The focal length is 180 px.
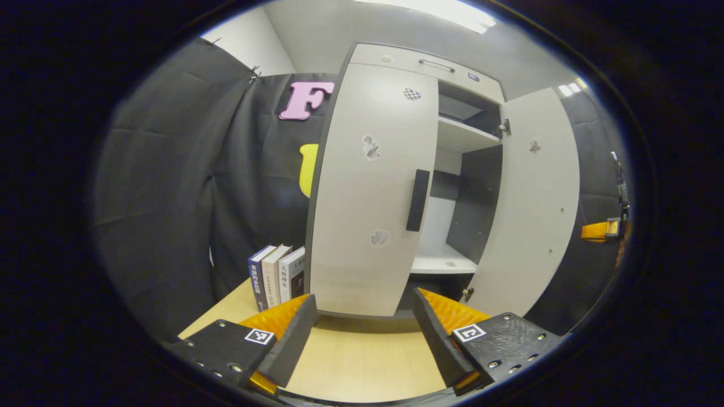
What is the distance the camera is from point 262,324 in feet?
0.256

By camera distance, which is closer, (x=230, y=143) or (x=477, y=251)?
(x=477, y=251)

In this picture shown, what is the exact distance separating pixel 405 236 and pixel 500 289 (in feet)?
1.012

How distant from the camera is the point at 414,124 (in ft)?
1.170

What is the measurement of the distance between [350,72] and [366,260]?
0.525 m

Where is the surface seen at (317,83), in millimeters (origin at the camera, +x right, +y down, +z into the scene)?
(-201, -658, 649)

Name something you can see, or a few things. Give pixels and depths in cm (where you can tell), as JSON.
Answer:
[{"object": "table", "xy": [362, 362]}, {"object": "shoe cabinet", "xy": [390, 187], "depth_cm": 37.8}]

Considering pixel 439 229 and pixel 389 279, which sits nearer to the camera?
pixel 389 279

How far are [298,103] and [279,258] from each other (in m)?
0.728

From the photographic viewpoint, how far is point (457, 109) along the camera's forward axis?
493mm

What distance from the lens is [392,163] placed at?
37.0cm

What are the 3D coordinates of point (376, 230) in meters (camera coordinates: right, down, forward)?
(0.035, 0.058, 0.393)

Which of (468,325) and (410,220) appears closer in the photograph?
(468,325)

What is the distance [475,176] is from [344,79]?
540 millimetres

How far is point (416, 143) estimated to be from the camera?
364 millimetres

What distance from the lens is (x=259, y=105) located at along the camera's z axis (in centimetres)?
62.4

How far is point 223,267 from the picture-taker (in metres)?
0.729

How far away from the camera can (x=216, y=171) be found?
65.7 cm
